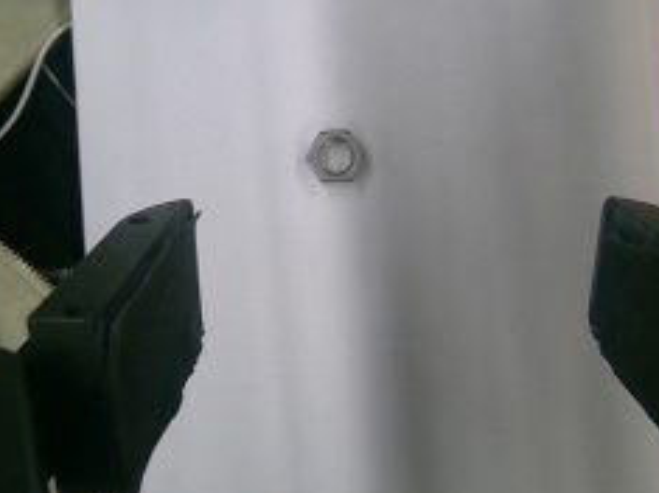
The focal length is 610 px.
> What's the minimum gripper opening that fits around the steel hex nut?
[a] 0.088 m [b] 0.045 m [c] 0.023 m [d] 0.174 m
c
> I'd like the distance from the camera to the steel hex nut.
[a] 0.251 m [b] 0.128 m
a
